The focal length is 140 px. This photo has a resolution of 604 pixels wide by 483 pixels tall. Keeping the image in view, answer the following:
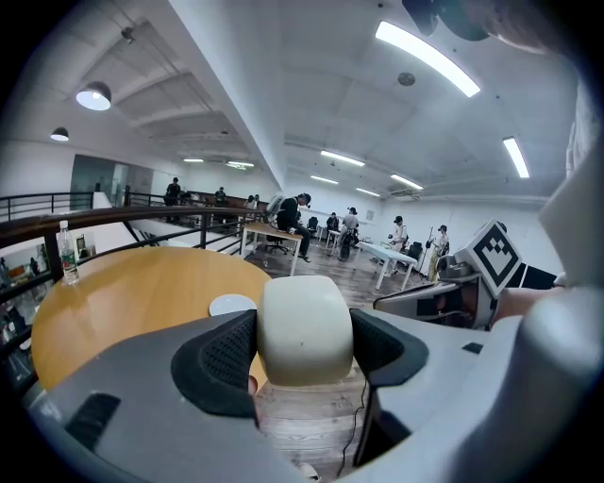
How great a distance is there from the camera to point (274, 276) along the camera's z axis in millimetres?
2345

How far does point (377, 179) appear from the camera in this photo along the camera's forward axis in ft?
17.722

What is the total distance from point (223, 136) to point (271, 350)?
233.78 inches

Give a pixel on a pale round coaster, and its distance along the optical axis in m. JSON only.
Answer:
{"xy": [232, 305], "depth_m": 0.432}

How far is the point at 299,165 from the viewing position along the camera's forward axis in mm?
5757

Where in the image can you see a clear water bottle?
(66, 253)

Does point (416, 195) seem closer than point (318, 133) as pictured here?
No

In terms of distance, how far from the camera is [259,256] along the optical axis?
315.2 cm

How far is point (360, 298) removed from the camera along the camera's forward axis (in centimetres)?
215.0

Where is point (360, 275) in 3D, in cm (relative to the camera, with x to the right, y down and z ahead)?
(136.5, 82.2, 322.5)

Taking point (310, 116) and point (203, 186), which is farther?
point (203, 186)

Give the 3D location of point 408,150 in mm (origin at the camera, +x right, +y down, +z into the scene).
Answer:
(2813, -2470, 2946)

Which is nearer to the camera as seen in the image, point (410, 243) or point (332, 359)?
point (332, 359)

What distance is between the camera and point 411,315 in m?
0.135

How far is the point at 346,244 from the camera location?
4141 millimetres

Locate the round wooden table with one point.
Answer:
(123, 292)

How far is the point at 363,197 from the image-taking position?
6.017 metres

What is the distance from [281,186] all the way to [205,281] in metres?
5.673

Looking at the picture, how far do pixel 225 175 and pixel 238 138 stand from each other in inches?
92.43

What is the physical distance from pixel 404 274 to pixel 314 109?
17.202ft
